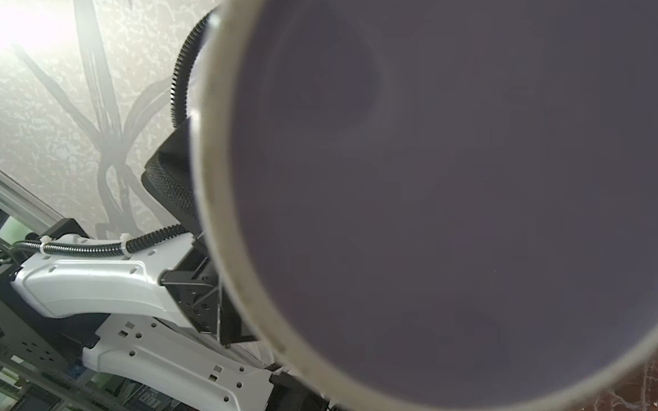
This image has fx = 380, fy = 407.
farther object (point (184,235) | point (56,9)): point (56,9)
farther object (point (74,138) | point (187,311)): point (74,138)
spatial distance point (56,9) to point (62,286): 470 millimeters
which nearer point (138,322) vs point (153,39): point (138,322)
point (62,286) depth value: 364 millimeters
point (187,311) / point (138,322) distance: 179 millimeters
